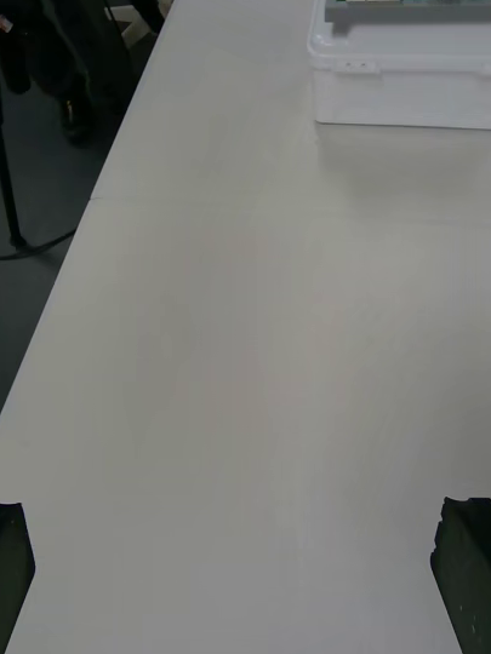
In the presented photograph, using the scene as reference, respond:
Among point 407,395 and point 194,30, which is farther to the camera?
point 194,30

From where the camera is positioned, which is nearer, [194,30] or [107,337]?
[107,337]

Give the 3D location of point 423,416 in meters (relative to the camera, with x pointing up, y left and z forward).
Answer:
(-0.077, -0.155, 0.418)

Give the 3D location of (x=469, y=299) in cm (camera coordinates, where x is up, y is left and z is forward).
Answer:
(2.7, -21.7, 45.9)

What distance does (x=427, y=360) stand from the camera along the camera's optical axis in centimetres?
43.9

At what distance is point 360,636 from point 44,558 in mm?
260

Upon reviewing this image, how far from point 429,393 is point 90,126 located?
158.3 centimetres

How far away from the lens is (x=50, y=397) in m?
0.469

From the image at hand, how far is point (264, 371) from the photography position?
0.453m

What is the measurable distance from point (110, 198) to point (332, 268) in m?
0.284

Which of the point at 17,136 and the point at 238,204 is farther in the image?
the point at 17,136

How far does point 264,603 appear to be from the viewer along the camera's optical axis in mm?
373

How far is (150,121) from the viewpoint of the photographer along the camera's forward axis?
623 mm

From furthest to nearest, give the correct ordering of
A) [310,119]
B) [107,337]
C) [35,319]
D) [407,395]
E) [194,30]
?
[35,319] > [194,30] > [310,119] > [107,337] > [407,395]

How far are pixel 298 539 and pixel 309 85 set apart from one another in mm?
546

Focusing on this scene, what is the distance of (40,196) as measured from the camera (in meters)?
1.510

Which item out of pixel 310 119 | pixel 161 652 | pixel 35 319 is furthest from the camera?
pixel 35 319

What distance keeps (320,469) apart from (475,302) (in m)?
0.220

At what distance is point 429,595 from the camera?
363 millimetres

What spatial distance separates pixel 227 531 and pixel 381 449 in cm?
14.6

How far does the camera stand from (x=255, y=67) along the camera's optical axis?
0.648 meters

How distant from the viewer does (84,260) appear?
0.536 m

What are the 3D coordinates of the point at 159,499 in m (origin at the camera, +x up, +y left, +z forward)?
(-0.148, 0.074, 0.415)
